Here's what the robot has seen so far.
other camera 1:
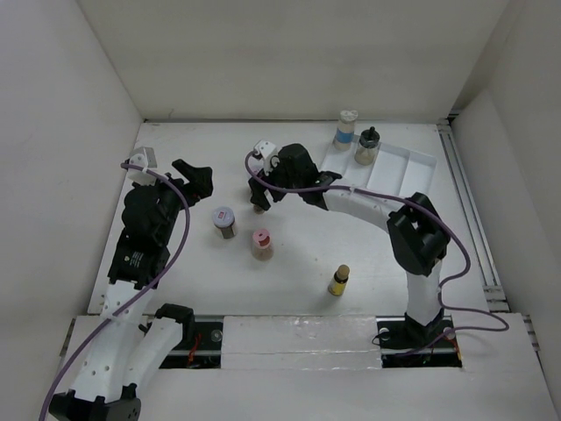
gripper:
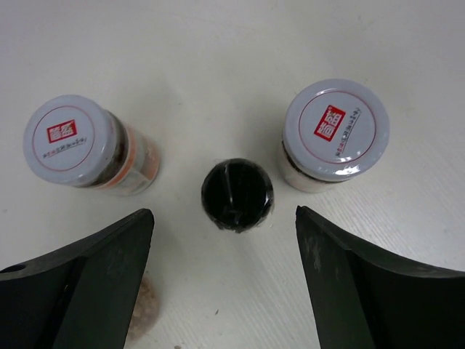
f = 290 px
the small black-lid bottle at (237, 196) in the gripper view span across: 3.9cm
